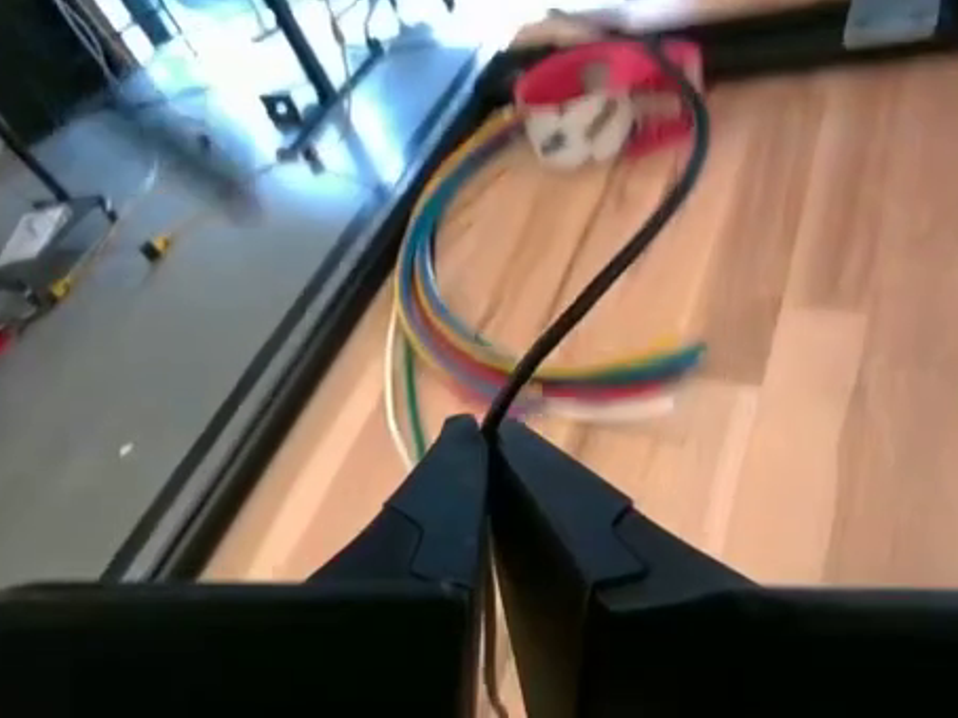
Could you tell me whether the red tape dispenser would fit into a gap 200 millimetres wide? (yes/no)
=> yes
